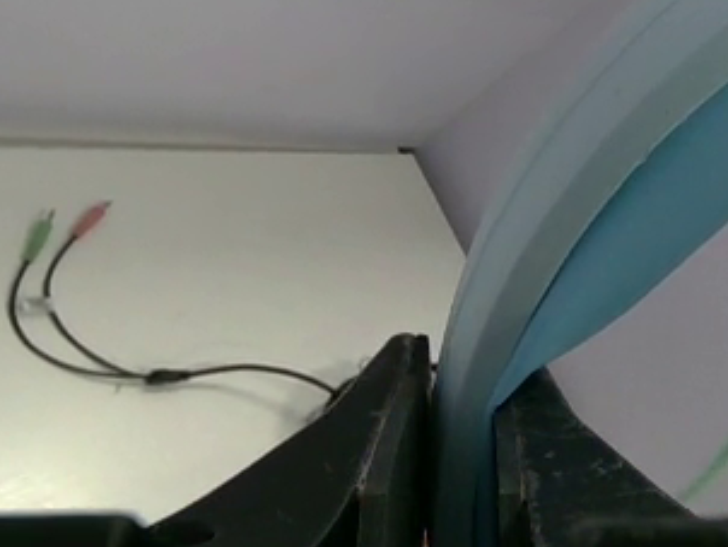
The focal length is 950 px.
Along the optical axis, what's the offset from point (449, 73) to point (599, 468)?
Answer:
approximately -0.832 meters
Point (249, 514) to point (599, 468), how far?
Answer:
approximately 0.033 meters
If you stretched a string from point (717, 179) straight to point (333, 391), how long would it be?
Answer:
approximately 0.678 meters
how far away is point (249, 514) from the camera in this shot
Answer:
approximately 0.081 meters
